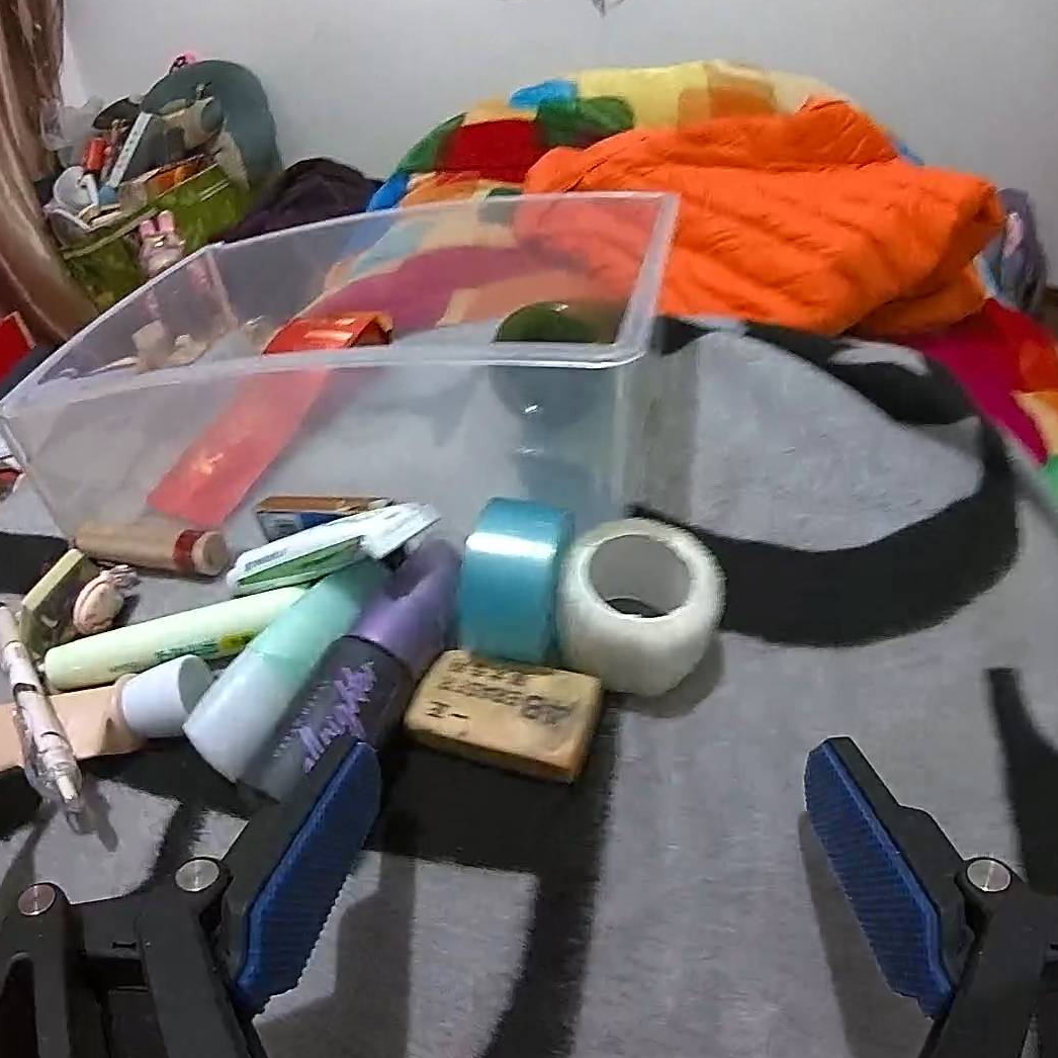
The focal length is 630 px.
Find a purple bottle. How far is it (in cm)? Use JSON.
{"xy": [367, 681], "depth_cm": 12.9}
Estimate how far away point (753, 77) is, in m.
0.644
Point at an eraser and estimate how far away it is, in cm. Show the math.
Location: (505, 711)
Endpoints: (488, 764), (516, 666)
Size in pixels = √((516 - 488)² + (764 - 666)²) = 102 px
True size ≈ 2.4 cm
Distance from the camera = focal length · true size / size in pixels = 630 · 2.4 / 102 = 14.8 cm
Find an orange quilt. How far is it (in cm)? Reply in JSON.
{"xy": [792, 207], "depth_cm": 42.7}
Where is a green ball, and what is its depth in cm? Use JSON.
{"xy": [556, 328], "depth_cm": 18.6}
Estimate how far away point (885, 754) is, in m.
0.135
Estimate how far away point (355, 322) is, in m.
0.259
